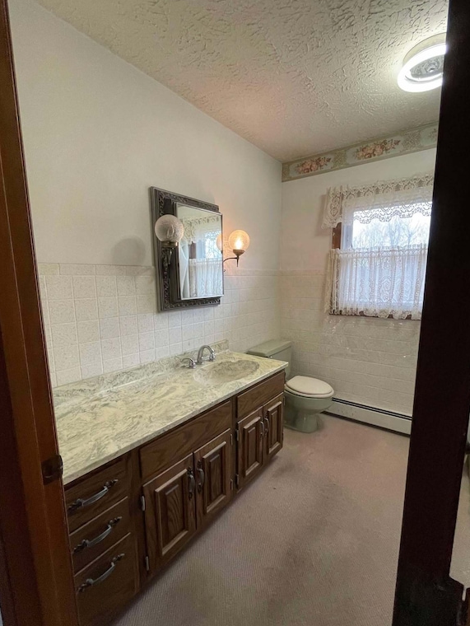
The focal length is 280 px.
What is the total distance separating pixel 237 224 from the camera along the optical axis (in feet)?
7.80

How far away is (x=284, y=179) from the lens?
2860mm

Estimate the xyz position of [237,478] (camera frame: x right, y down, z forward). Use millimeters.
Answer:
(17, 1004, 1678)

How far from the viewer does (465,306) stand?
32 centimetres

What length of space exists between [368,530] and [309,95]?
2579mm

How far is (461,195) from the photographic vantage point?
312 mm

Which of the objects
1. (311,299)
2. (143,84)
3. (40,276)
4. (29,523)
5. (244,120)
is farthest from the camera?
(311,299)

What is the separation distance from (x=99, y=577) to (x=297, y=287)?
253 centimetres

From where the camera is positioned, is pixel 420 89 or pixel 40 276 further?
pixel 420 89

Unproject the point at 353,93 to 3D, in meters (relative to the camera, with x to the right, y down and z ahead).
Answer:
(0.73, -1.34, 1.80)

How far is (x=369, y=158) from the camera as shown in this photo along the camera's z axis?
7.91 feet

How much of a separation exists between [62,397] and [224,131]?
6.77ft

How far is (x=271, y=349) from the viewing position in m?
2.58

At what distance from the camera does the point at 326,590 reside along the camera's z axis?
1227 millimetres

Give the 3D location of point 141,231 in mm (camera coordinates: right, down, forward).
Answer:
(-532, -459, 1652)

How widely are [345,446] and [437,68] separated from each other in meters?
2.49

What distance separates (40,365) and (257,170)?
243 cm

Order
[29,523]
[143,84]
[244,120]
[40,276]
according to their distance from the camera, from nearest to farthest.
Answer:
[29,523], [40,276], [143,84], [244,120]

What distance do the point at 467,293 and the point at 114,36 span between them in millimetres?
1831

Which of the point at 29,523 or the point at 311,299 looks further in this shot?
the point at 311,299

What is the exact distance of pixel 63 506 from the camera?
0.69 metres

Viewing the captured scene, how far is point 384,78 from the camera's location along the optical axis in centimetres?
168

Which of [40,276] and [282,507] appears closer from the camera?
[40,276]
